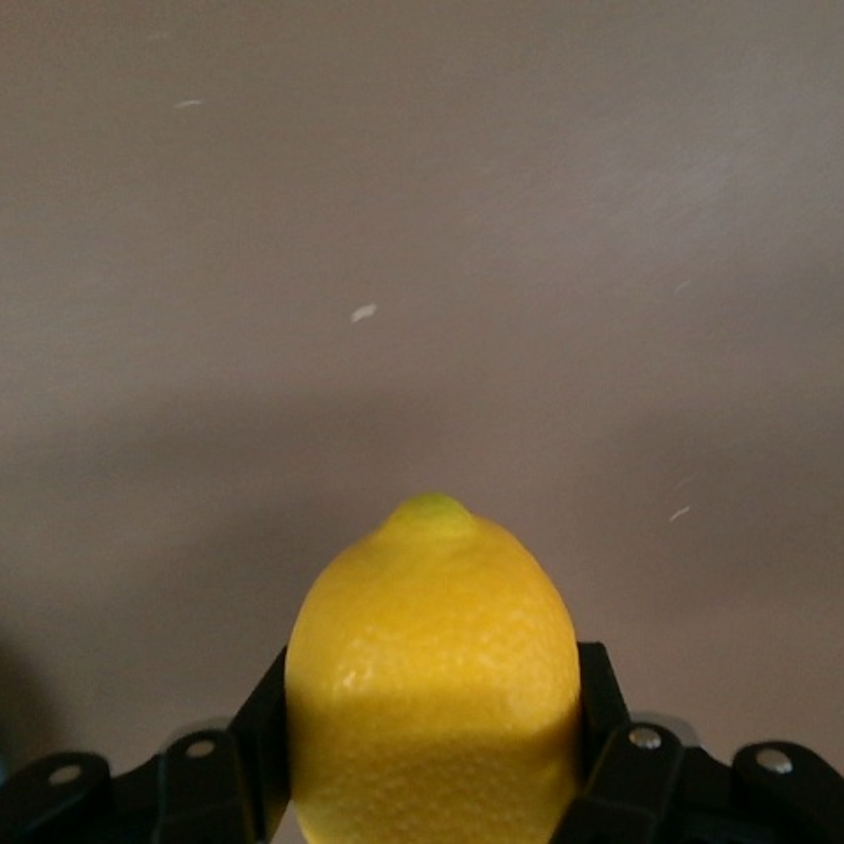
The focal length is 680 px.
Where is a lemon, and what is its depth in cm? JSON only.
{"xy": [435, 686], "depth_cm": 11.3}
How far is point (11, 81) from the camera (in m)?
0.249
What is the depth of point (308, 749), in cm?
12.1
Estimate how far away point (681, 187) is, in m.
0.272
